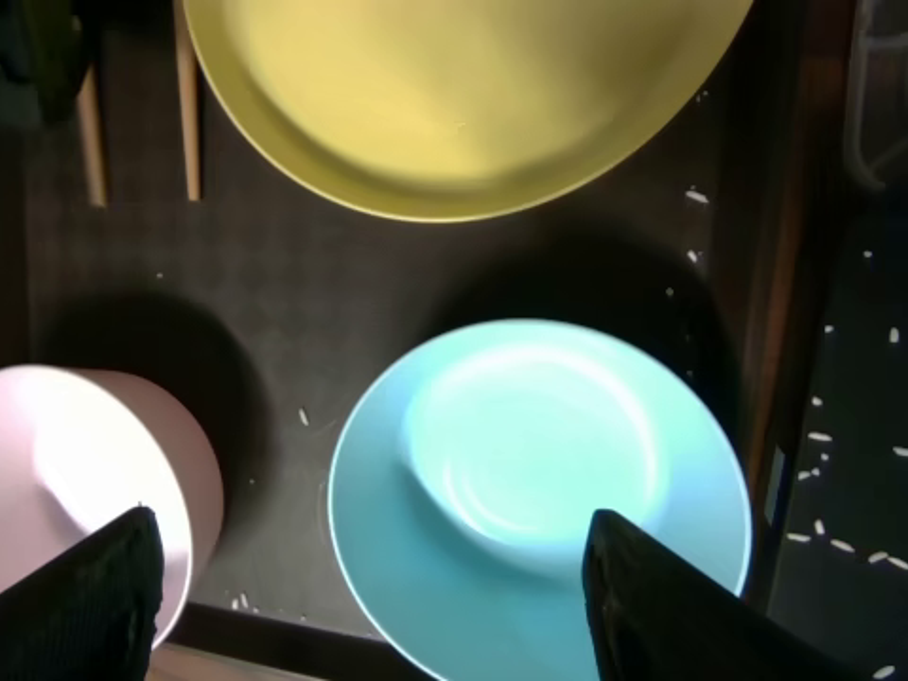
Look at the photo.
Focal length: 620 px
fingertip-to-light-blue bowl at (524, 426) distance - 136 mm.
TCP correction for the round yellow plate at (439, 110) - Right: 25 mm, then up: 55 mm.
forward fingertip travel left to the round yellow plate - 155 mm.
